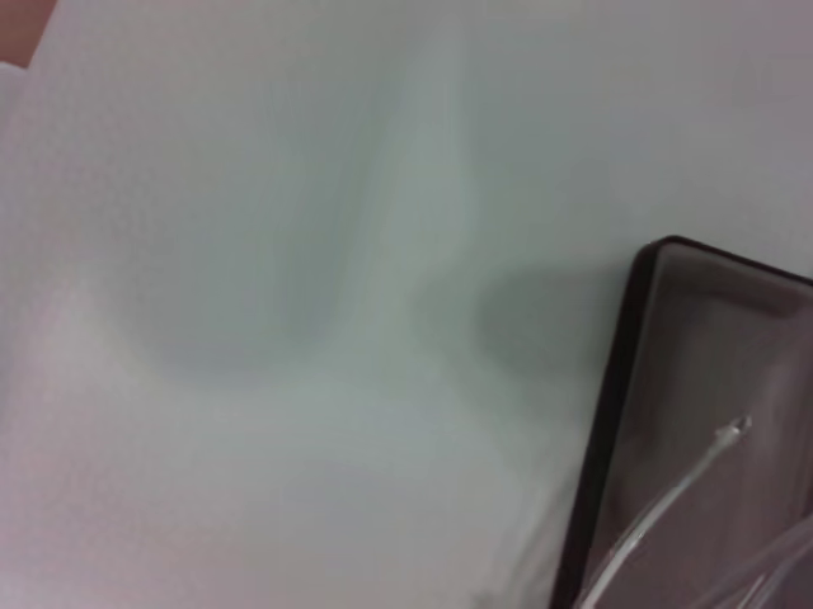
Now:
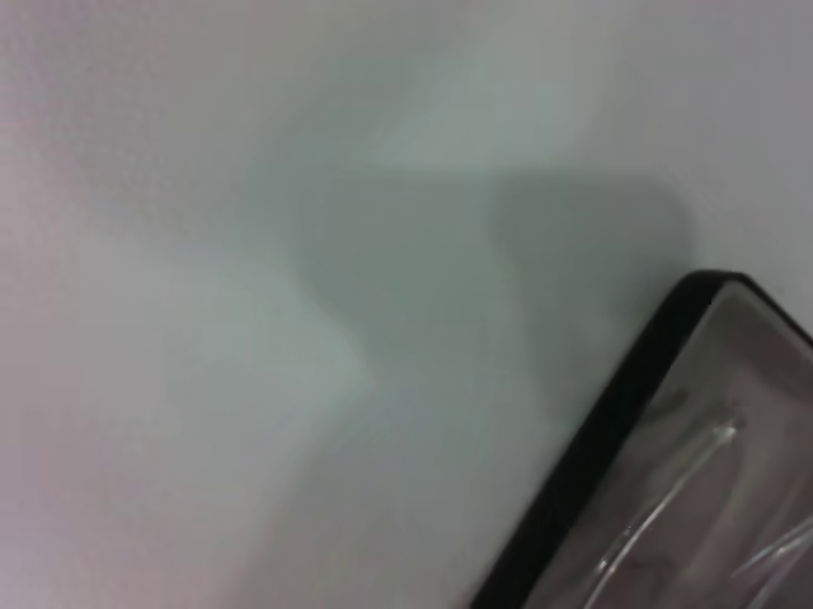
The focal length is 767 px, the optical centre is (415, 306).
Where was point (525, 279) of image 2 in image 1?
[507, 296]
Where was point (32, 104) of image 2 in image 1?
[133, 310]
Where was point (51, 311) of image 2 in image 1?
[187, 434]
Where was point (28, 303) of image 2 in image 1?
[172, 434]
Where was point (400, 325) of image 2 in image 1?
[424, 362]
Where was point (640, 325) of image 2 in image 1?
[619, 296]
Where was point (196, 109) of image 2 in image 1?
[231, 273]
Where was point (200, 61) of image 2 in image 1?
[223, 242]
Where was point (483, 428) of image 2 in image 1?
[520, 416]
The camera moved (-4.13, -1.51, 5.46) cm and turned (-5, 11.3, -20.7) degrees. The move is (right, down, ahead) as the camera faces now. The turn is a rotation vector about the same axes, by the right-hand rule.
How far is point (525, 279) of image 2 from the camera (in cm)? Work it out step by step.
In image 1: (507, 296)
Lens distortion: small
Without the rotation = (507, 296) rotated by (5, -11.3, 20.7) degrees = (368, 236)
Disparity in x = 368 − 525 = -157 px
Pixels from centre = 368 − 415 = -47 px
Depth = (focal length × move right − pixels from centre × move ahead) ÷ disparity = (767 × (-4.13) − (-47) × 5.46) ÷ (-157) = (-3167.71 − (-256.62)) ÷ (-157) = -2911.09 ÷ (-157) = 18.5 cm
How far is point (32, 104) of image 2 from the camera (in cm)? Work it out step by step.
In image 1: (133, 310)
Lens distortion: small
Without the rotation = (133, 310) rotated by (5, -11.3, 20.7) degrees = (-23, 101)
Disparity in x = -23 − 32 = -55 px
Pixels from centre = -23 − 415 = -438 px
Depth = (focal length × move right − pixels from centre × move ahead) ÷ disparity = (767 × (-4.13) − (-438) × 5.46) ÷ (-55) = (-3167.71 − (-2391.48)) ÷ (-55) = -776.23 ÷ (-55) = 14.1 cm
